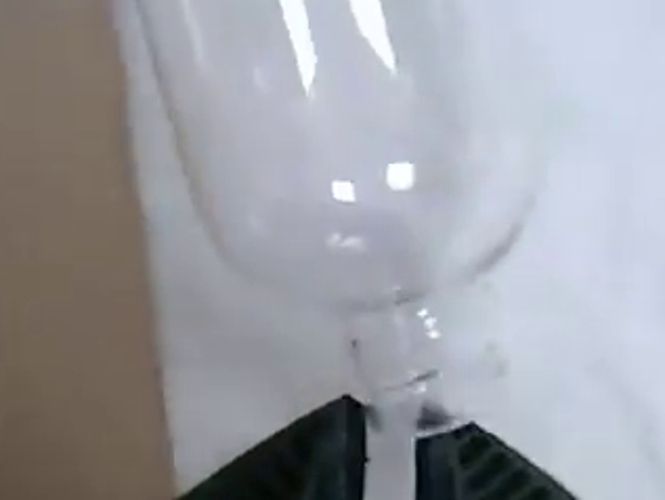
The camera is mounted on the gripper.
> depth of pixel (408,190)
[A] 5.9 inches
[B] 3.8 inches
[A]
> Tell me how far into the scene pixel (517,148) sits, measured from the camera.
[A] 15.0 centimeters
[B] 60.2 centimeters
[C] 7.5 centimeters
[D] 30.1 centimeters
[A]
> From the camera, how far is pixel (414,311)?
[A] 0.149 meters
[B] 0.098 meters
[A]
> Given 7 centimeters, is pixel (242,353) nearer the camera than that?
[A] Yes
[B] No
[B]
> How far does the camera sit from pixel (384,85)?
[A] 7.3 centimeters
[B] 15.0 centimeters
[B]
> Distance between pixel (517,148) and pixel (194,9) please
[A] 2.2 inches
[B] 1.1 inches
[A]
